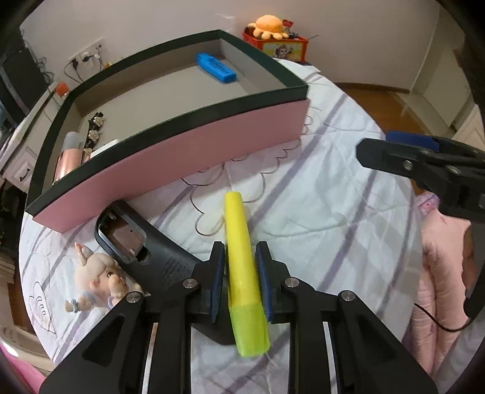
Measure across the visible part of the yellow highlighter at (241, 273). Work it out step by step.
Physical size ~ 1.5 cm
Opposite edges: (228, 276), (256, 271)
Size in pixels = sqrt((256 - 228)**2 + (276 - 271)**2) = 28 px
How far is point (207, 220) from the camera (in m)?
0.14
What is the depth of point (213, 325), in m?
0.10
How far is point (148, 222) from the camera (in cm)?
13.3
